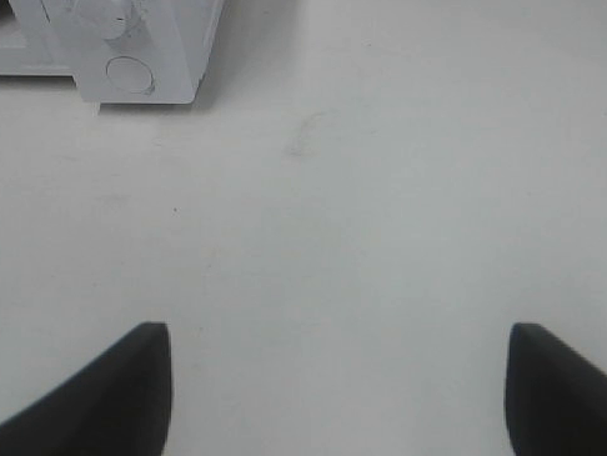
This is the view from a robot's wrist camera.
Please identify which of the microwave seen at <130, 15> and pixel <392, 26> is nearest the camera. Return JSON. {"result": "microwave seen at <130, 15>"}
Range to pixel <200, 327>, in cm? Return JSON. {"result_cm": 40.2}
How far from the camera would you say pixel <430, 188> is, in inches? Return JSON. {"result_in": 18.4}
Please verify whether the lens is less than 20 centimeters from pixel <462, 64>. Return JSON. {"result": false}
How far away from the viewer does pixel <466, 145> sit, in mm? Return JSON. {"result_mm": 496}
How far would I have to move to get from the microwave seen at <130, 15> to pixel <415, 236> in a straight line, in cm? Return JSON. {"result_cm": 25.8}
